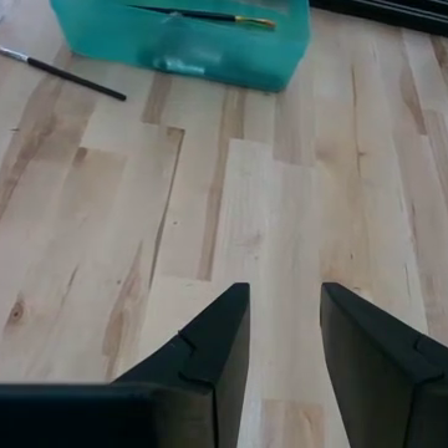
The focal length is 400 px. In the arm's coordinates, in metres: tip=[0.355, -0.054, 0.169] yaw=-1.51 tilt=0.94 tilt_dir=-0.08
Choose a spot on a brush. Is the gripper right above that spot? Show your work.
Brush: pixel (62, 72)
Spot straight below the gripper: (213, 410)
Error right in the image: about -0.165 m
Error up in the image: about 0.300 m
Image right, in the arm's axes = (cos(yaw), sin(yaw)) = (cos(-1.51), sin(-1.51)) = (0.061, -0.998)
Image up, in the arm's axes = (-sin(yaw), cos(yaw)) = (0.998, 0.061)
Move = error right * image right + error up * image up = -0.165 * (0.061, -0.998) + 0.300 * (0.998, 0.061) = (0.289, 0.183) m
Goal = tip + move = (0.355, -0.054) + (0.289, 0.183) = (0.644, 0.129) m
Distance to move = sqrt(0.289^2 + 0.183^2) = 0.342 m
Lined up (within 0.02 m)? 0.342 >= 0.02, so no
